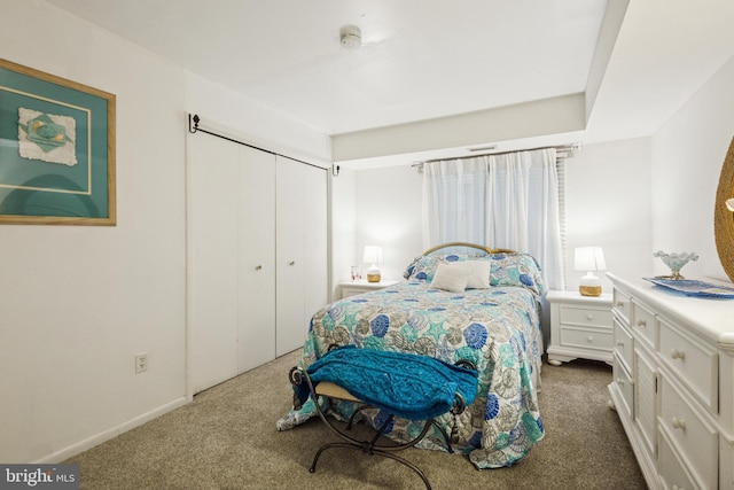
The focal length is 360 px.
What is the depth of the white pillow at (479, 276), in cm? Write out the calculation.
Edges: (478, 260), (478, 289)
Physical size ≈ 26.1 cm
Size in the image = 289 − 260 = 29 px
Depth = focal length × physical size / size in the image = 360 × 26.1 / 29 = 324.0 cm
